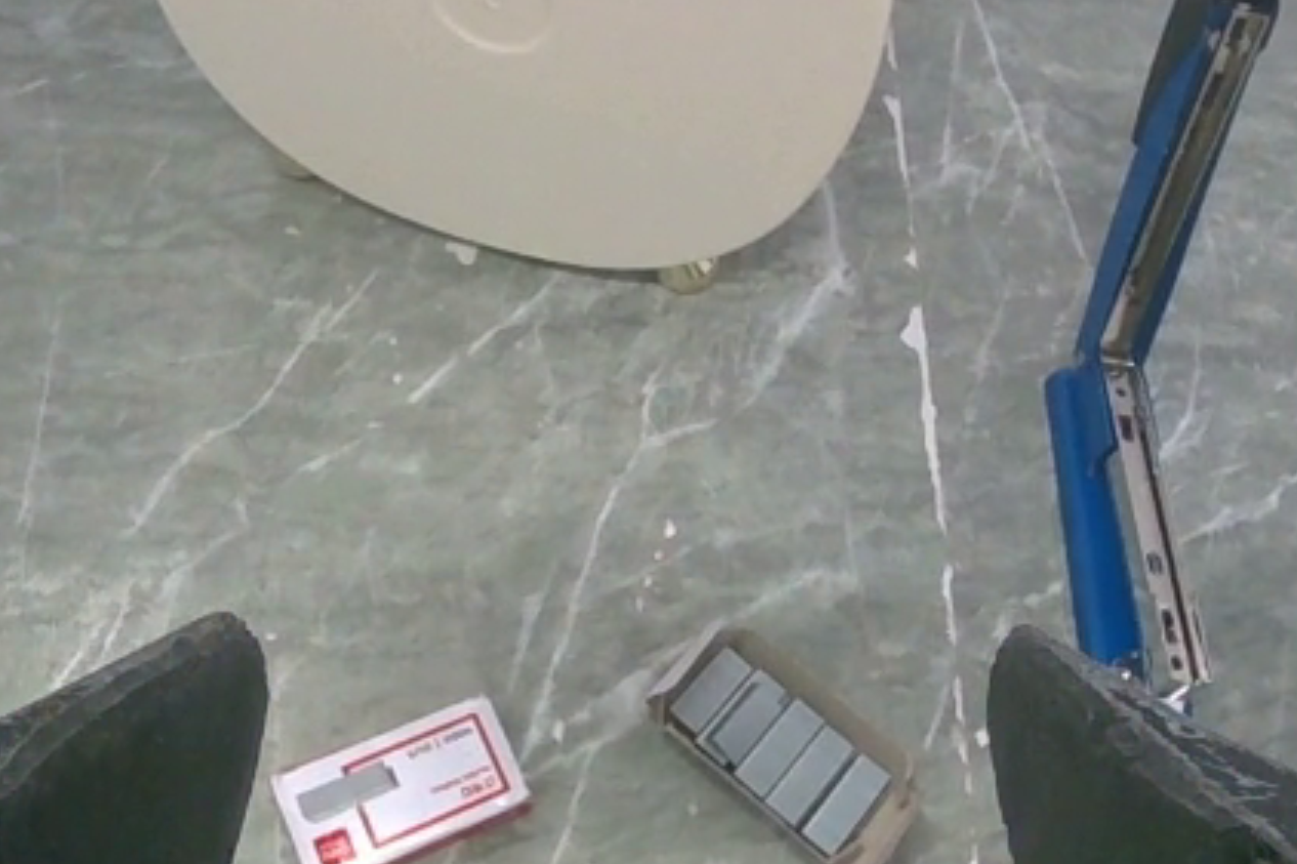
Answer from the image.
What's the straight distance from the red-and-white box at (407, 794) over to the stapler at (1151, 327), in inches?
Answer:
12 in or so.
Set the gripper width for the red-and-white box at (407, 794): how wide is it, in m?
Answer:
About 0.04 m across.
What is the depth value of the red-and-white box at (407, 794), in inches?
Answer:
I'd say 15 in.
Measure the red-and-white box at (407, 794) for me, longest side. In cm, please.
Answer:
around 7 cm
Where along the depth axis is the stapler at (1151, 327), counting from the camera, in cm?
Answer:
I'd estimate 50 cm.
